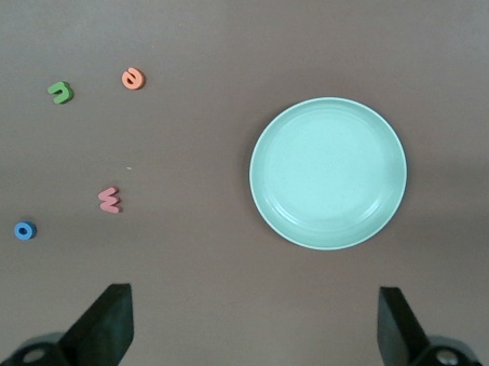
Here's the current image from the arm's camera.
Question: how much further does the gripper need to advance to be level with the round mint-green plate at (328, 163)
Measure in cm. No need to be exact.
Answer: 38 cm

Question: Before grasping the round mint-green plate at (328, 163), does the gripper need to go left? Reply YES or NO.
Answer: NO

